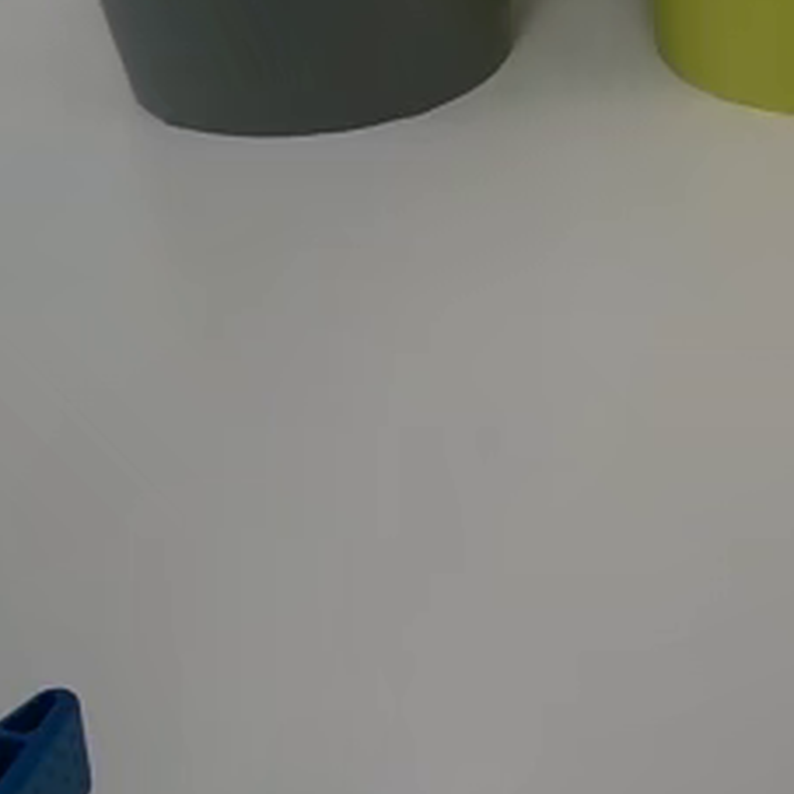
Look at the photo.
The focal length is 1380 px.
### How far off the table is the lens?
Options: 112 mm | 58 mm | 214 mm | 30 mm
214 mm

